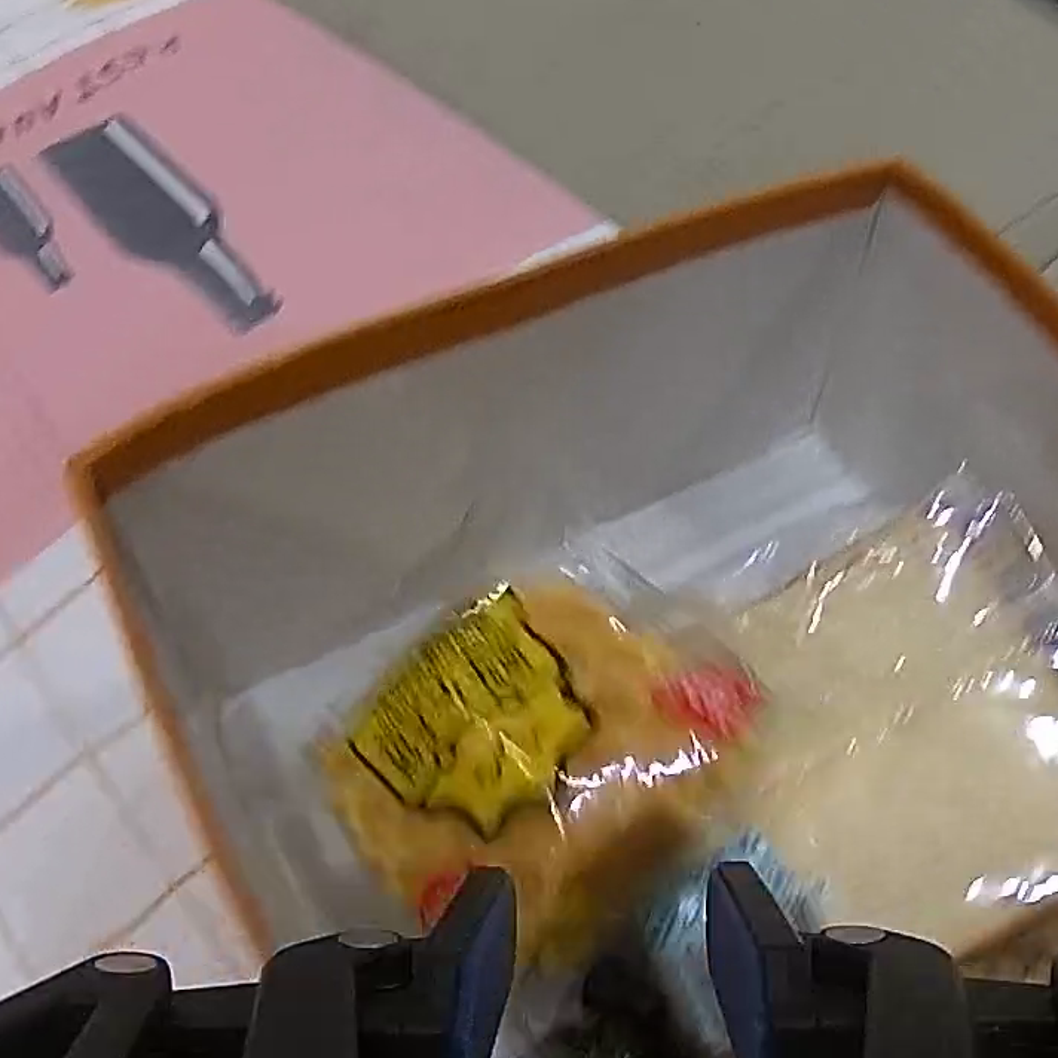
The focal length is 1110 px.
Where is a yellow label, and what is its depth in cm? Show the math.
Location: (477, 724)
Edge pixels: (402, 800), (555, 653)
Span in pixels = sqrt((555 - 402)**2 + (800 - 653)**2) = 212 px
True span ~ 4.4 cm
Depth = focal length * true span / span in pixels = 1110 * 4.4 / 212 = 23.0 cm
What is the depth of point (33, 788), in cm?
28.4
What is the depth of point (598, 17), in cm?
49.0
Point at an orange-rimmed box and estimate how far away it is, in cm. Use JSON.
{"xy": [312, 502], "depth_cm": 24.8}
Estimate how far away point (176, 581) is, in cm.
24.2
